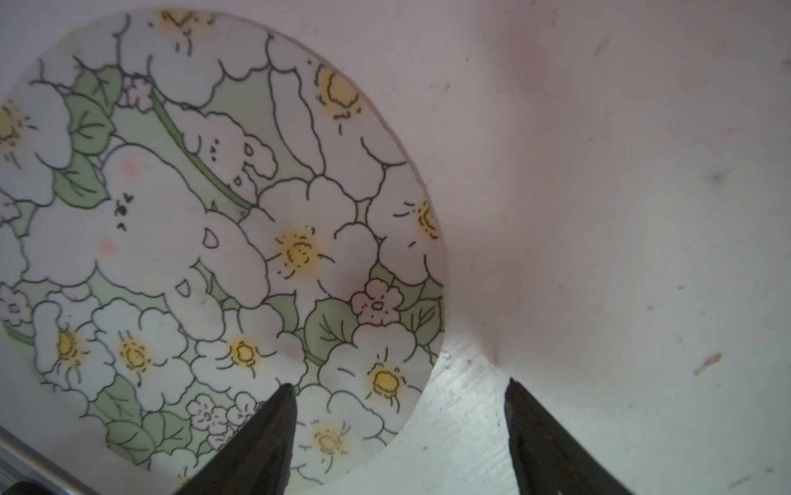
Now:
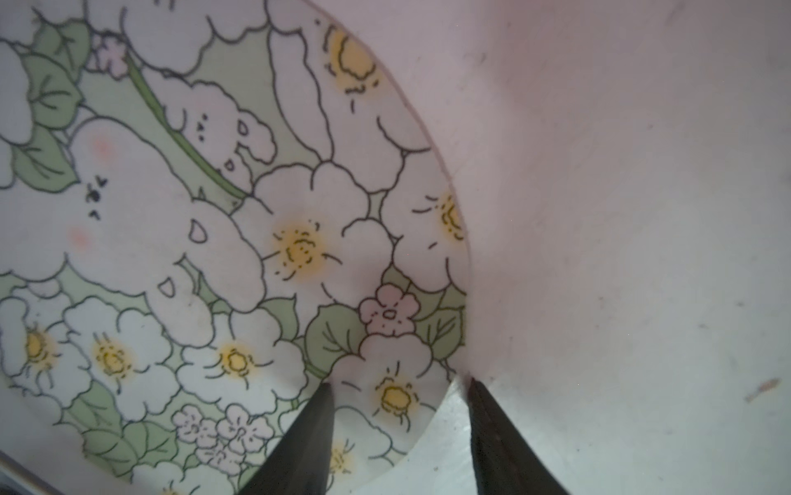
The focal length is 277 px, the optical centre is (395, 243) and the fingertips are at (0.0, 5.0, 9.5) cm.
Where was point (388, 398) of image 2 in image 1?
[379, 381]
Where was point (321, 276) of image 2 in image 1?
[317, 274]
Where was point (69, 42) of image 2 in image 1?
[104, 83]
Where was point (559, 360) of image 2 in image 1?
[528, 342]
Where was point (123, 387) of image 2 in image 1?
[143, 379]
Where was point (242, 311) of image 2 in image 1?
[248, 307]
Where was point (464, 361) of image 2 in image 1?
[444, 346]
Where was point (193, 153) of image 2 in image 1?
[206, 171]
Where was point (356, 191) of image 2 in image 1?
[345, 199]
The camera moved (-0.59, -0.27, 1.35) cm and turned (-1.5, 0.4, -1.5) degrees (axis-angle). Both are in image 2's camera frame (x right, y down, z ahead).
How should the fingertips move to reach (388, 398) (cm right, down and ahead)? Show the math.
Match in image 1: (379, 381)
Lens distortion: small
With the camera's turn undone = (379, 381) rotated by (1.5, -0.4, 1.5) degrees = (374, 372)
Parallax in y = 372 − 398 = -26 px
Pixels from centre = 372 − 243 = 129 px
Depth = (focal length × move down − pixels from centre × move ahead) / parallax = (277 × (-0.27) − 129 × 1.35) / (-26) = (-74.79 − 174.15) / (-26) = -248.94 / (-26) = 9.6 cm
Right of the camera ≈ -0.2 cm
Down from the camera ≈ 5.0 cm
Offset = (right, down, depth) − fingertips = (-0.2, 5.0, 9.6) − (0.0, 5.0, 9.5) = (-0.2, 0.0, 0.1) cm
If I closed now, would that point be between the fingertips? yes
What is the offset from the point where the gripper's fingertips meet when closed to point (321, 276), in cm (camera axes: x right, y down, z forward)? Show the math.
Match in image 1: (317, 274)
Lens distortion: small
With the camera's turn undone = (317, 274) rotated by (1.5, -0.4, 1.5) degrees = (314, 265)
Parallax in y = 265 − 276 = -11 px
Pixels from centre = 265 − 243 = 22 px
Depth = (focal length × move down − pixels from centre × move ahead) / parallax = (277 × (-0.27) − 22 × 1.35) / (-11) = (-74.79 − 29.7) / (-11) = -104.49 / (-11) = 9.5 cm
Right of the camera = (x − centre x) × depth / focal length = (321 − 395) × 9.5 / 277 = -2.5 cm
Down from the camera = (y − centre y) × depth / focal length = (276 − 243) × 9.5 / 277 = 1.1 cm
Offset = (right, down, depth) − fingertips = (-2.5, 1.1, 9.5) − (0.0, 5.0, 9.5) = (-2.5, -3.9, 0.0) cm
If I closed now, would that point be between the fingertips? no
